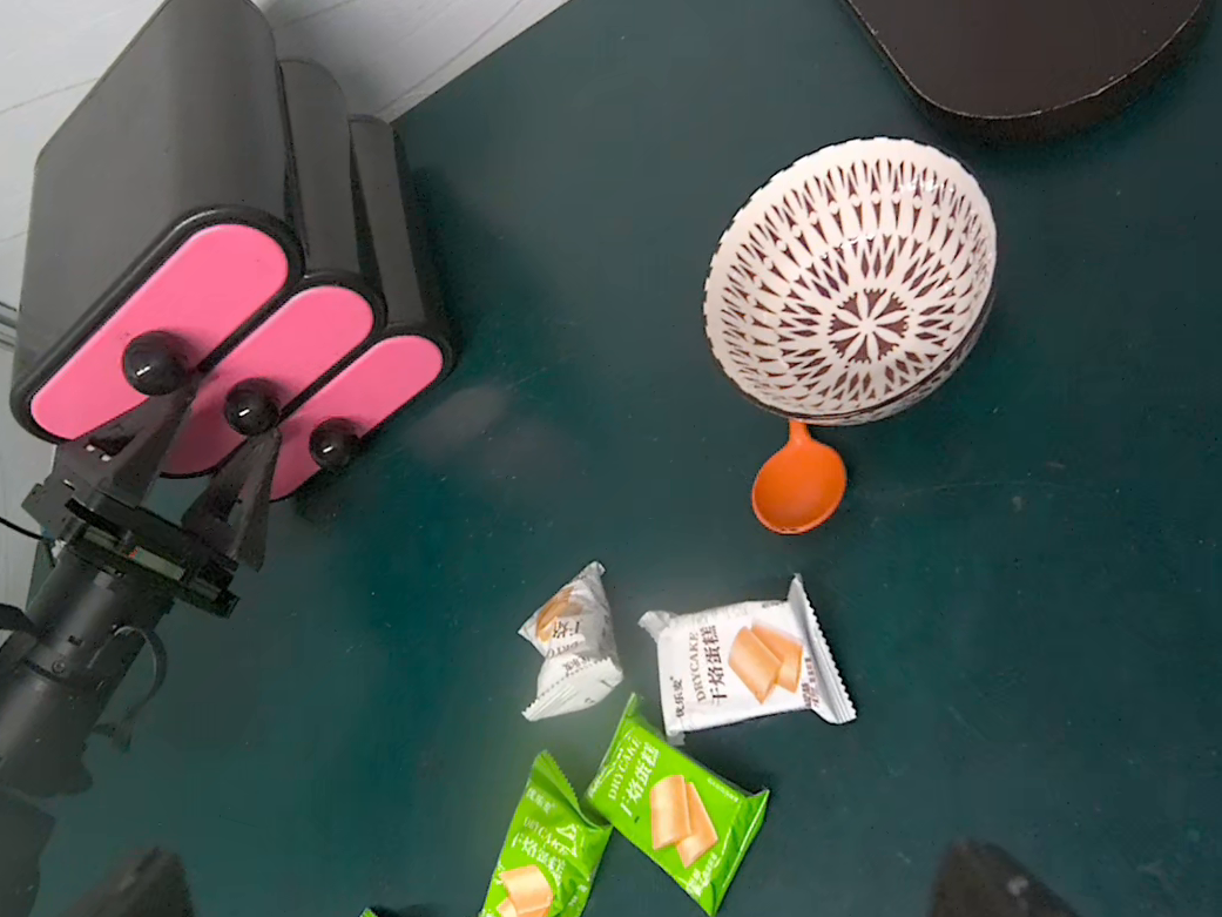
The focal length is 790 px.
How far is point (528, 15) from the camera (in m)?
0.580
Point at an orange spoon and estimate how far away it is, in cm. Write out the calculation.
Location: (805, 477)
Endpoints: (772, 529), (825, 445)
Apparent size = √((825 - 772)² + (529 - 445)²) = 99 px
Real size ≈ 4.2 cm
Depth = focal length × real size / apparent size = 790 × 4.2 / 99 = 33.5 cm
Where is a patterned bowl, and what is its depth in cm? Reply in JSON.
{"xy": [852, 271], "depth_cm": 35.8}
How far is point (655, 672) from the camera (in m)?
0.369
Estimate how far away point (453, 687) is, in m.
0.425
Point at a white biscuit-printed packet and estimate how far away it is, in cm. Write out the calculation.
Location: (743, 658)
Endpoints: (661, 688), (827, 647)
Apparent size = √((827 - 661)² + (688 - 647)²) = 171 px
Real size ≈ 7.4 cm
Depth = focal length × real size / apparent size = 790 × 7.4 / 171 = 34.2 cm
